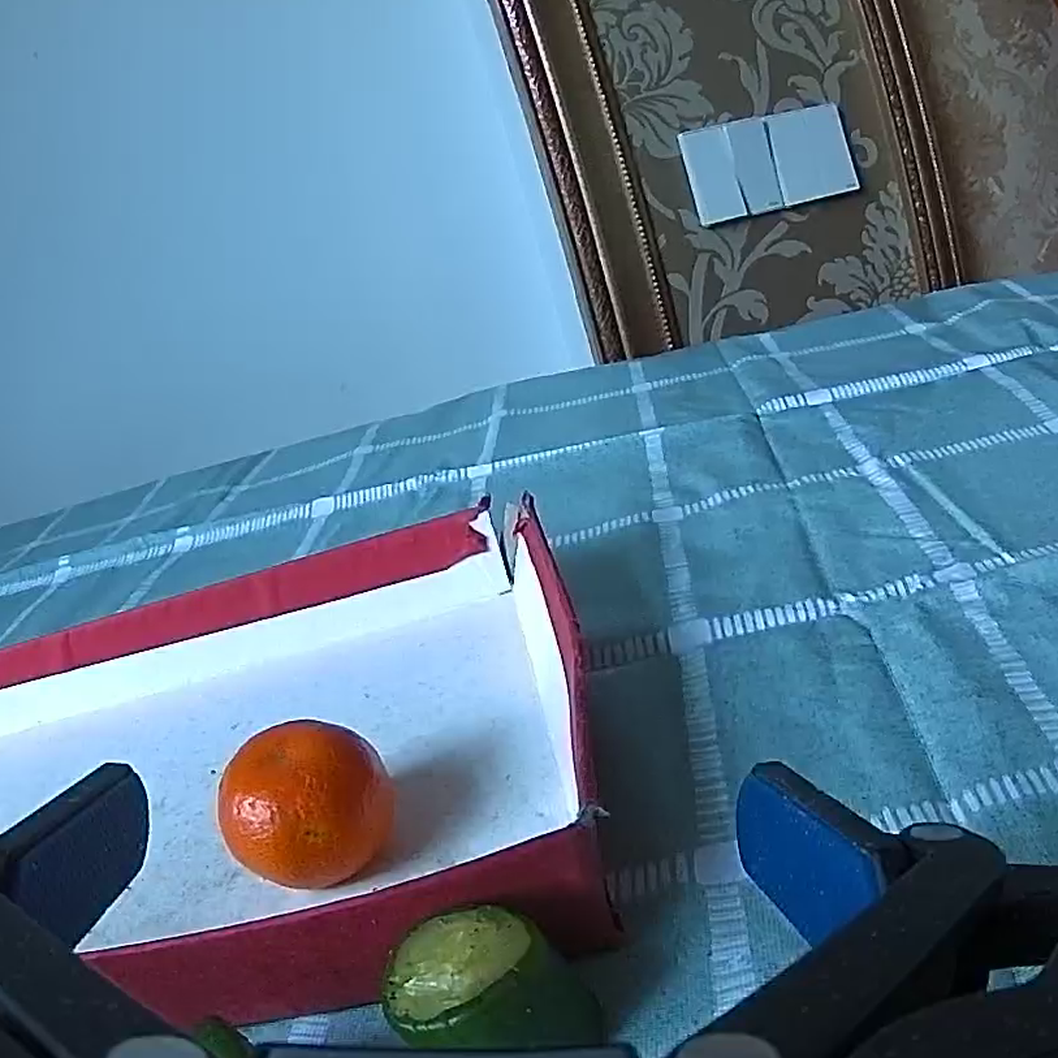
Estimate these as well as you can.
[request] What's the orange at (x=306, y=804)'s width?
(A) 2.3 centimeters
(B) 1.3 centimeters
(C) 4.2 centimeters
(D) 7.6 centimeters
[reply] C
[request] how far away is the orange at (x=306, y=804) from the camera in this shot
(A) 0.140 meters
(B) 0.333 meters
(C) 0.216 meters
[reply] C
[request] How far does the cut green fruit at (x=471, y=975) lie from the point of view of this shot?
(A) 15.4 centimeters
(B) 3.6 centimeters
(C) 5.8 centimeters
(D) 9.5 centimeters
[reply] A
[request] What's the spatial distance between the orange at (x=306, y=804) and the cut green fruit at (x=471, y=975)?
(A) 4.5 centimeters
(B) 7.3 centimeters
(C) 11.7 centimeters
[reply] B
